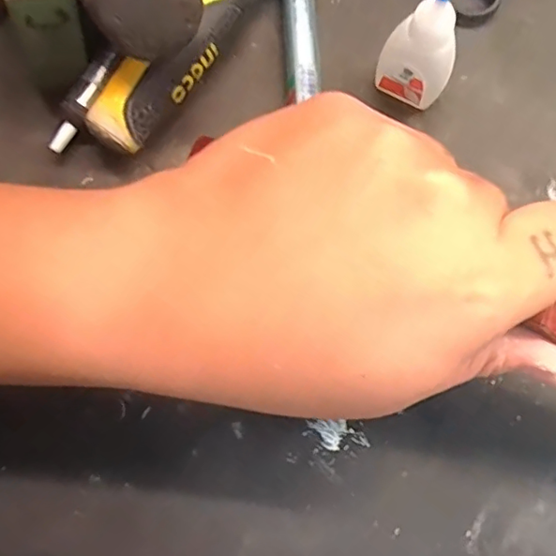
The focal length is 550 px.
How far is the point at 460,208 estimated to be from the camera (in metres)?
0.15

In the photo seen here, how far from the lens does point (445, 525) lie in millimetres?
251

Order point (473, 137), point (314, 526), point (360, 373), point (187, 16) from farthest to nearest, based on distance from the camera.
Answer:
1. point (473, 137)
2. point (314, 526)
3. point (187, 16)
4. point (360, 373)

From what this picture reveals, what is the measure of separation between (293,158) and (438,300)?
58 mm

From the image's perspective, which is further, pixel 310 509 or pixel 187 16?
pixel 310 509

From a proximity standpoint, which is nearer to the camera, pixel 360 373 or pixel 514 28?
pixel 360 373

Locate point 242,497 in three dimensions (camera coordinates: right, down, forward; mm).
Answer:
(-15, 97, 252)

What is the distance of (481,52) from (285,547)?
0.854ft

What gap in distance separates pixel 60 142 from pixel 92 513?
0.17 m

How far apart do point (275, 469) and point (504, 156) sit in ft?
0.62

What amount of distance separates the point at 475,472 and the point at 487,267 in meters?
0.14

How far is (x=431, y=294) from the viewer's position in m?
0.15

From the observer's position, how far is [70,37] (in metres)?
0.24

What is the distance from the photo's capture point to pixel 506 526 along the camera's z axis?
0.25 meters

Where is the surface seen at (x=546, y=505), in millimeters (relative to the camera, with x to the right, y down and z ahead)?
(122, 104, 251)

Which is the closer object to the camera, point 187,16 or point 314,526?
point 187,16

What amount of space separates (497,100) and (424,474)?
0.623 feet

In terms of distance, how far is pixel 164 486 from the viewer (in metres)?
0.25

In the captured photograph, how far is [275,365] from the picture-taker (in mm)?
157

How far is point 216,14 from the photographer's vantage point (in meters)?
0.25

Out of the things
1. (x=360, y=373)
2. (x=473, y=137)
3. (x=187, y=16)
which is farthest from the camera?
(x=473, y=137)

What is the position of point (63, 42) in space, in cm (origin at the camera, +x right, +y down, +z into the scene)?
(-9.1, -10.1, 23.8)

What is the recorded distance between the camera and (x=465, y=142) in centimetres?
27.4
